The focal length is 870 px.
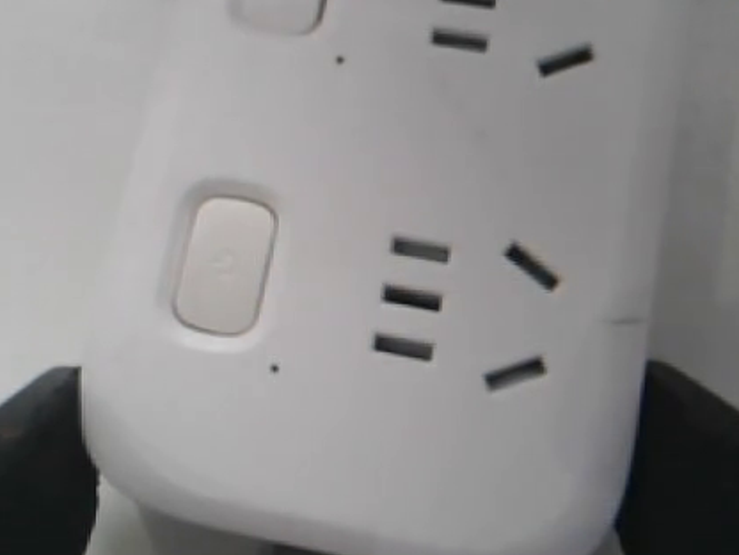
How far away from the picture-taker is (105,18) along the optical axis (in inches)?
6.15

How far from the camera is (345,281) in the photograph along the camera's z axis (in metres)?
0.105

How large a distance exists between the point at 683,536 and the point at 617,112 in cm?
5.1

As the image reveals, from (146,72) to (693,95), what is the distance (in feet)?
0.315

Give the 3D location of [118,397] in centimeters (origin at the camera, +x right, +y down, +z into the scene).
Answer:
(-3.0, 1.4, 10.5)

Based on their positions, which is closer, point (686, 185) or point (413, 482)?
point (413, 482)

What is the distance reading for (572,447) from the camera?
0.102 m

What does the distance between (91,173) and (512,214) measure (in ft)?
0.267

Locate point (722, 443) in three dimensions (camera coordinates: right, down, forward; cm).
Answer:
(3.8, 1.8, 9.8)

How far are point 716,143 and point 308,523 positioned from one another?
3.78 inches

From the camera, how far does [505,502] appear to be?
10.2cm

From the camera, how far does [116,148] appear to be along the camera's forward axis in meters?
0.152

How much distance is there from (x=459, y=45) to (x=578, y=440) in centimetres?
5.0

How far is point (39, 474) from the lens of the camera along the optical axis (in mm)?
102

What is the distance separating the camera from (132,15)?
0.156 m

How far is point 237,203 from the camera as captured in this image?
108mm

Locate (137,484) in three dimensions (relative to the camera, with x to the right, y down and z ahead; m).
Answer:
(-0.028, 0.025, 0.105)

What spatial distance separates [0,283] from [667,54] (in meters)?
0.112

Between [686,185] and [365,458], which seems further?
[686,185]

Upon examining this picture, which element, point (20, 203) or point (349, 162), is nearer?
point (349, 162)

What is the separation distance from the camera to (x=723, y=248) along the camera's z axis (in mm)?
147
